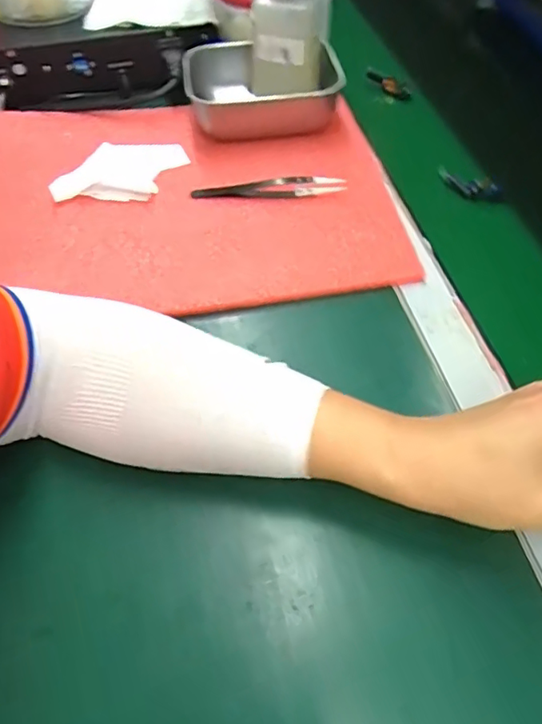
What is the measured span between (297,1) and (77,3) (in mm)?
229

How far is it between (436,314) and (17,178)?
362 mm

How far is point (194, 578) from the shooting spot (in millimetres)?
289

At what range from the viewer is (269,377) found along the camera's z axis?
0.290 metres

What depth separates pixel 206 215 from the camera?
43.2cm

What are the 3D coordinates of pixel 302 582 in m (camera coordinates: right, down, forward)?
(0.016, 0.111, 0.285)

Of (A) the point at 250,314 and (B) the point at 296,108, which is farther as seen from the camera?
(B) the point at 296,108

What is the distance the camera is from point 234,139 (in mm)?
478

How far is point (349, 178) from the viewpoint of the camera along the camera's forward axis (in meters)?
0.445

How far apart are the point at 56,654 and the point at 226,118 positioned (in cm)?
39.7

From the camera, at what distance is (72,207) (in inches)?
17.14

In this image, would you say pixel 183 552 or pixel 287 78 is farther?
pixel 287 78

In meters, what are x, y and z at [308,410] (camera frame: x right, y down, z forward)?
(0.019, 0.024, 0.277)

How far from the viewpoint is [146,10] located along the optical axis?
664mm

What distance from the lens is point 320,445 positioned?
0.269 metres

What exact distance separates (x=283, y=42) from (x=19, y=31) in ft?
0.834

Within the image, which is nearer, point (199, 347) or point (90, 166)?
point (199, 347)

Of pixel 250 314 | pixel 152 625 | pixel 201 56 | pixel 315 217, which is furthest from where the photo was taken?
pixel 201 56

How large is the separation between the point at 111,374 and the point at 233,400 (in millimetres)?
65

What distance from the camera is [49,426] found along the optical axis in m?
0.304

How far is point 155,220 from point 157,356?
18.0cm

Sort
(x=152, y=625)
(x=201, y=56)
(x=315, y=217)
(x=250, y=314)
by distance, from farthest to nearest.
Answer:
(x=201, y=56), (x=315, y=217), (x=250, y=314), (x=152, y=625)

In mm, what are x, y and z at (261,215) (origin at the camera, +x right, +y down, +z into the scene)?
(-7, -116, 430)
